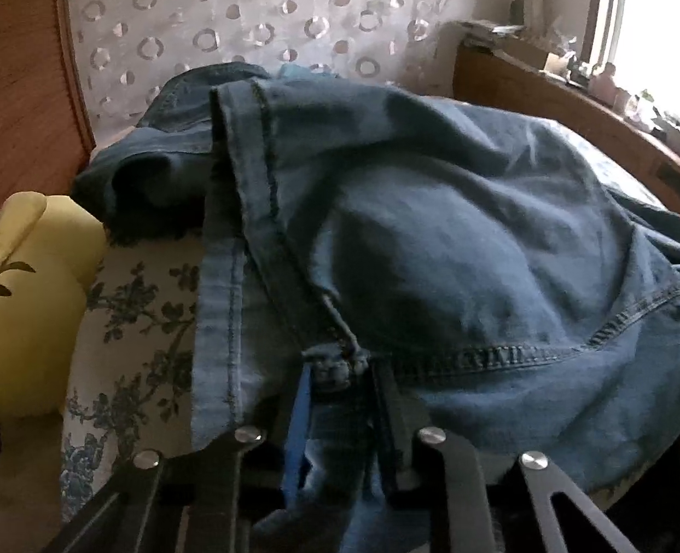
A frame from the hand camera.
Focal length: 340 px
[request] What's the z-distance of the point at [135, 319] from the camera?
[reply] Approx. 16.0 cm
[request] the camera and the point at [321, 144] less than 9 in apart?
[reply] Yes
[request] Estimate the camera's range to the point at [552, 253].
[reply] Approx. 17.0 cm
